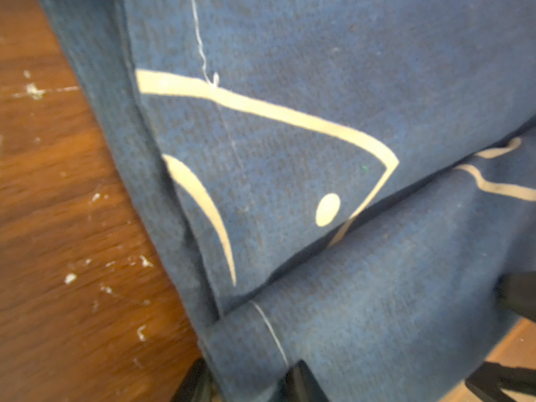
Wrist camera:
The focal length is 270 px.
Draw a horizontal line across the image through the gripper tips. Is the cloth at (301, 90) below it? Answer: No.
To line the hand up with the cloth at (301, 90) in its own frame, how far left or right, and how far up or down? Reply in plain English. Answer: In the gripper frame, pointing the fingers straight at the cloth at (301, 90) calls for a shift of 0.8 in to the right and 3.1 in up.
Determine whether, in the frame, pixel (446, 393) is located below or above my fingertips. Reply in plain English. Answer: In the frame, pixel (446, 393) is below the fingertips.
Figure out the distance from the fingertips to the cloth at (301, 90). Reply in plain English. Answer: Right now, the cloth is 3.4 in from the gripper tips.
